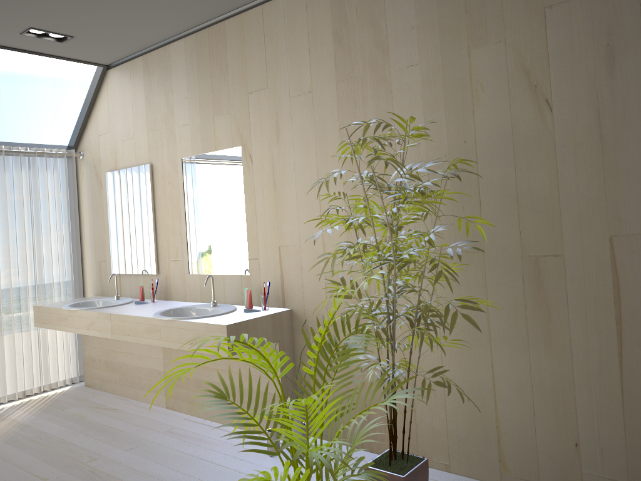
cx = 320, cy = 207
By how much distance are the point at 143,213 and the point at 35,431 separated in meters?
1.70

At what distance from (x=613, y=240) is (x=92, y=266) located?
426 cm

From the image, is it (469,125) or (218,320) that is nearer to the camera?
(469,125)

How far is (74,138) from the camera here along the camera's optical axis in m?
5.05

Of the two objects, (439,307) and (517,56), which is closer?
(517,56)

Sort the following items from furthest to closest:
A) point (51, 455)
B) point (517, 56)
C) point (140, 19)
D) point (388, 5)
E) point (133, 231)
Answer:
point (133, 231) → point (140, 19) → point (51, 455) → point (388, 5) → point (517, 56)

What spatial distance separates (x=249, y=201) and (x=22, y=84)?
1264 centimetres

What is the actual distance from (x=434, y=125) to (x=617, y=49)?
2.84 ft

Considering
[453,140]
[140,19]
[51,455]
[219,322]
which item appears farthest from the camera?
[140,19]

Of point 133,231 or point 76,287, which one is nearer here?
point 133,231

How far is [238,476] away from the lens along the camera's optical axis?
2.92 metres

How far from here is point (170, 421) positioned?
12.5ft

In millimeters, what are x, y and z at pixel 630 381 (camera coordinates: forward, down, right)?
(2270, 715, 1268)

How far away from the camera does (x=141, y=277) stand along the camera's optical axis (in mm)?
4505

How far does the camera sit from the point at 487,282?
2644 mm

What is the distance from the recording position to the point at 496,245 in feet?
8.57

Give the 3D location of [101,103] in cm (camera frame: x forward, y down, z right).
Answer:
(482, -90, -190)

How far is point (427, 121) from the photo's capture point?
8.44 feet

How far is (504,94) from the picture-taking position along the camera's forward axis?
2.57m

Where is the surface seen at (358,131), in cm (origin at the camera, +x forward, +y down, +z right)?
(310, -42, 21)

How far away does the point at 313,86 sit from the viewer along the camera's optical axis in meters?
3.30

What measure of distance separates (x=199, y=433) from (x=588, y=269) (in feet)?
8.39

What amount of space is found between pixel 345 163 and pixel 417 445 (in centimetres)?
157
